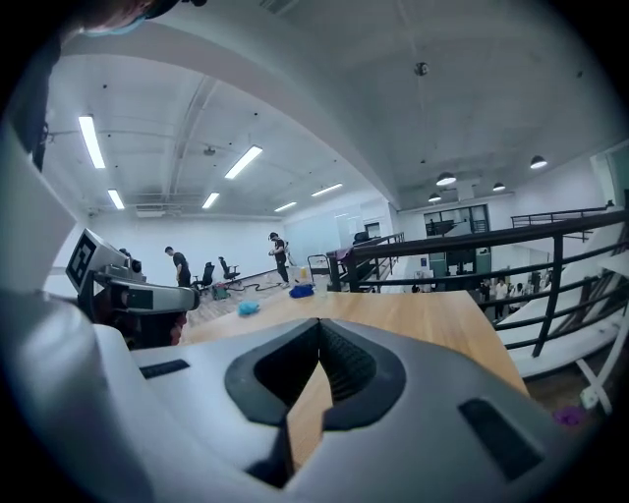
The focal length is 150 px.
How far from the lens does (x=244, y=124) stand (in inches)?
92.08

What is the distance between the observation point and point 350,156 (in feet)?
5.82

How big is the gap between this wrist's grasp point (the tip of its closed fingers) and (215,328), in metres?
0.81

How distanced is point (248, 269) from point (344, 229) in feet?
14.62

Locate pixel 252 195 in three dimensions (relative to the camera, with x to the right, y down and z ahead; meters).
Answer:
(-2.692, -2.139, 5.768)

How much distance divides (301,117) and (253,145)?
61.02 inches

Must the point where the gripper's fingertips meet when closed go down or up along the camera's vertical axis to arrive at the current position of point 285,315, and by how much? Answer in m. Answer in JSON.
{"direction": "down", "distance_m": 0.311}

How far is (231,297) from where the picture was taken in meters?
3.70

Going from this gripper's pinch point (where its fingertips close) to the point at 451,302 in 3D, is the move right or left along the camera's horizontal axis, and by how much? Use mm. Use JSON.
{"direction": "right", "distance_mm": 605}

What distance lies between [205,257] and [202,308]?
269.3 cm

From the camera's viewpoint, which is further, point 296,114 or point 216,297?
point 216,297

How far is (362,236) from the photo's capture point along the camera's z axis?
8.768 feet

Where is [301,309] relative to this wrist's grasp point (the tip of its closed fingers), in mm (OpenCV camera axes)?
(-77, 298, 672)

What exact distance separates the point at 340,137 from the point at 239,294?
438.4cm

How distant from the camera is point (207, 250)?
196.93 inches

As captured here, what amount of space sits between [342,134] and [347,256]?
127.6cm

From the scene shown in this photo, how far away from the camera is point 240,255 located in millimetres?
5983

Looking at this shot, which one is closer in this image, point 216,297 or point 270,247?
point 216,297

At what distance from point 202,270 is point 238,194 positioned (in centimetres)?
328.2

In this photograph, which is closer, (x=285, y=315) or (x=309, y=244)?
(x=285, y=315)

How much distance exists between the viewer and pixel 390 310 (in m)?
0.59

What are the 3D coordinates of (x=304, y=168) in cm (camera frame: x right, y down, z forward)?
(-41.5, -261.0, 466.6)

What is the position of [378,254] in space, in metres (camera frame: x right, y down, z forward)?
(0.394, 0.056, 0.901)

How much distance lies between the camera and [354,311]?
663 mm

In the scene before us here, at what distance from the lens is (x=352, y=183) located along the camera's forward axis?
549.6cm

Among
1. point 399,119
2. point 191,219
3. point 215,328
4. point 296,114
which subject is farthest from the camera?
point 191,219

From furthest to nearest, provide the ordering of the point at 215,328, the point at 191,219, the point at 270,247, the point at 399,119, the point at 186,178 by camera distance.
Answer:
the point at 270,247, the point at 191,219, the point at 186,178, the point at 399,119, the point at 215,328
